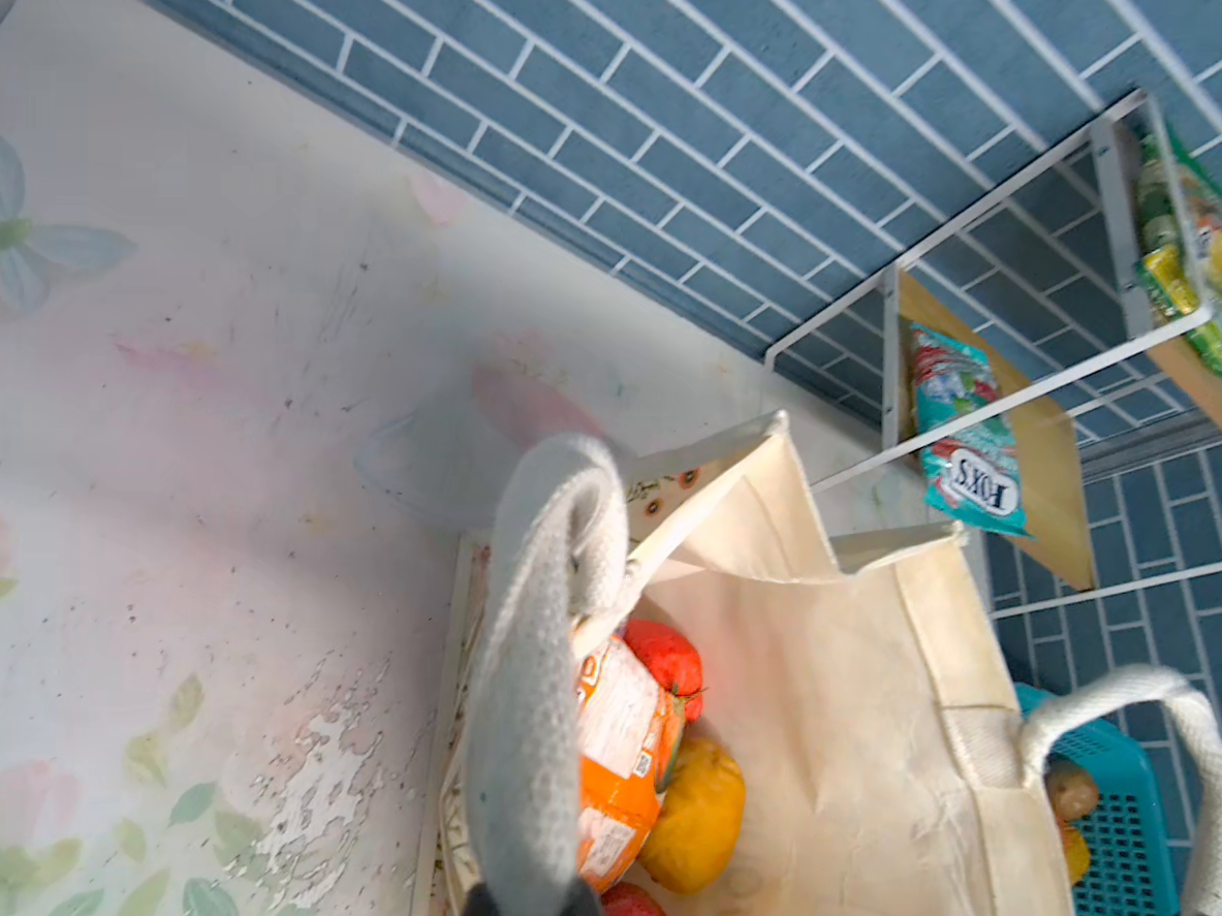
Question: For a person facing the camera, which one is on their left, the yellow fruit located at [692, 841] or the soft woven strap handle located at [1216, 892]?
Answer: The soft woven strap handle

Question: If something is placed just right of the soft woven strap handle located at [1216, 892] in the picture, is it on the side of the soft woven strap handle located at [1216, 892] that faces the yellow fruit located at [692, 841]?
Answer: No

